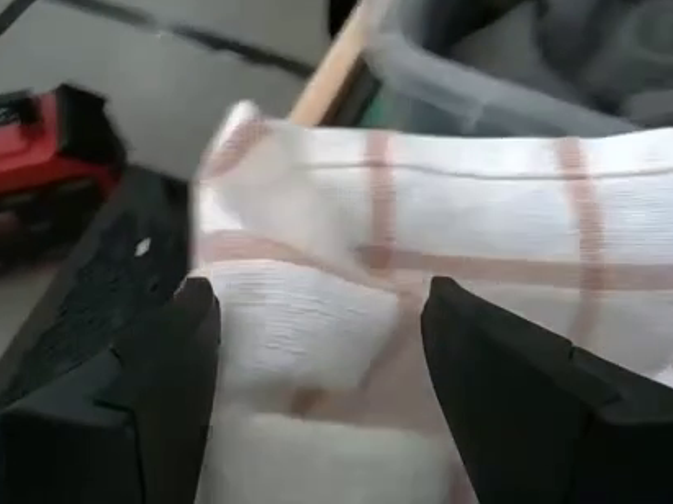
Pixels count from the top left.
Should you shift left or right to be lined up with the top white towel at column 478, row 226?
right
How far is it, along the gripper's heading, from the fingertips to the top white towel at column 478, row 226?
around 1.6 inches
